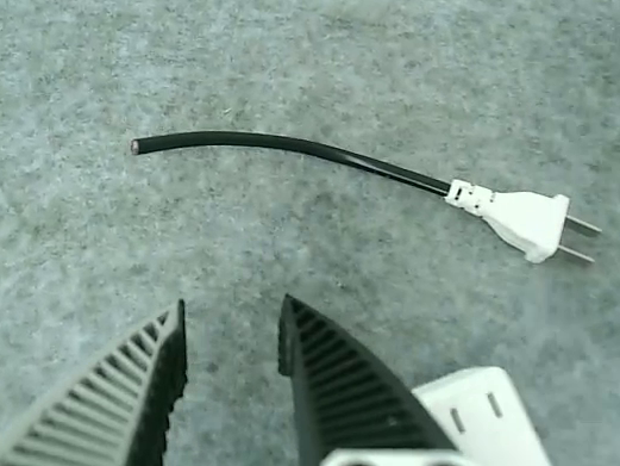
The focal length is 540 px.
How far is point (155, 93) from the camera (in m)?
0.217
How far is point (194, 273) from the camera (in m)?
0.185
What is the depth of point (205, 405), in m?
0.166
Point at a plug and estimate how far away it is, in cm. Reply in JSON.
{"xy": [530, 221], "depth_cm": 18.7}
